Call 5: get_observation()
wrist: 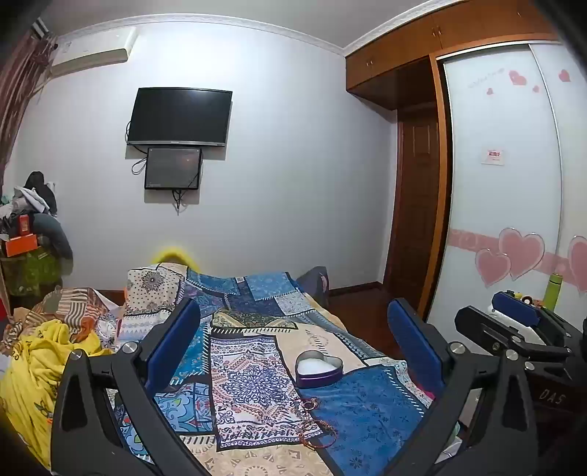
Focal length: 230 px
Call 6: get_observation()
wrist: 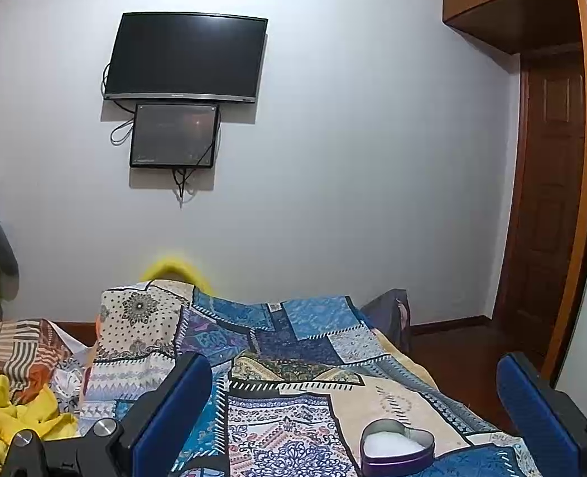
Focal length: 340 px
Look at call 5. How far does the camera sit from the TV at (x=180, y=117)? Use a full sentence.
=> The TV at (x=180, y=117) lies at roughly 1247 mm from the camera.
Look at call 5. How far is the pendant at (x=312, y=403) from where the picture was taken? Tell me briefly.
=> The depth at the pendant at (x=312, y=403) is 324 mm.
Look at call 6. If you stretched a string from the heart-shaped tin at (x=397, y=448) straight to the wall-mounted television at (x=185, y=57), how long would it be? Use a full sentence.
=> Taking depth into account, the heart-shaped tin at (x=397, y=448) and the wall-mounted television at (x=185, y=57) are 1607 mm apart.
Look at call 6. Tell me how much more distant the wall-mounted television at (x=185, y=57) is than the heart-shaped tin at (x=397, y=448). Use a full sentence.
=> Compared with the heart-shaped tin at (x=397, y=448), the wall-mounted television at (x=185, y=57) is farther from the lens by 987 mm.
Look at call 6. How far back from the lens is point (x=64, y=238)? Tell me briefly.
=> The photo places point (x=64, y=238) at a depth of 1415 mm.
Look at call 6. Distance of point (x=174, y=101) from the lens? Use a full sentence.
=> The estimated depth of point (x=174, y=101) from the camera is 1405 mm.
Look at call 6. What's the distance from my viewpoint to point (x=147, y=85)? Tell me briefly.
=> Point (x=147, y=85) has a depth from the camera of 1343 mm.
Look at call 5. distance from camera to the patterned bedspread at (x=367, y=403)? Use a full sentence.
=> The patterned bedspread at (x=367, y=403) has a depth from the camera of 310 mm.
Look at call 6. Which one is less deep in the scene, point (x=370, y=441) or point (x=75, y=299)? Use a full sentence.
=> For point (x=370, y=441) versus point (x=75, y=299), closer to the camera is point (x=370, y=441).
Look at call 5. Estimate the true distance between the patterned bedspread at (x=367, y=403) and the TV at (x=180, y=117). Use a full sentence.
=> In the real scene, the patterned bedspread at (x=367, y=403) and the TV at (x=180, y=117) are separated by 1719 mm, point to point.
